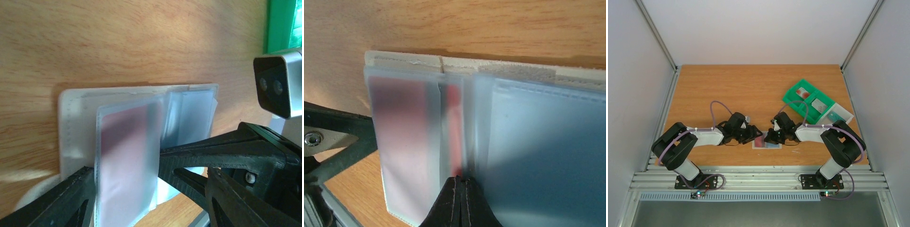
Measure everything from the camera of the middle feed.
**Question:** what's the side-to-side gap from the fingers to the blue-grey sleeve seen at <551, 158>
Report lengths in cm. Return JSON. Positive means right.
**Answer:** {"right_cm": 2.6}

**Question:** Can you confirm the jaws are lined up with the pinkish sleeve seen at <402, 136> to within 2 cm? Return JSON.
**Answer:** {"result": false}

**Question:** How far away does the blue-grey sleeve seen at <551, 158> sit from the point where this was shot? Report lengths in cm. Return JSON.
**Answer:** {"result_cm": 6.1}

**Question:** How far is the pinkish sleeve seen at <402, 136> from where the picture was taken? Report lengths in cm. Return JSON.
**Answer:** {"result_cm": 10.5}

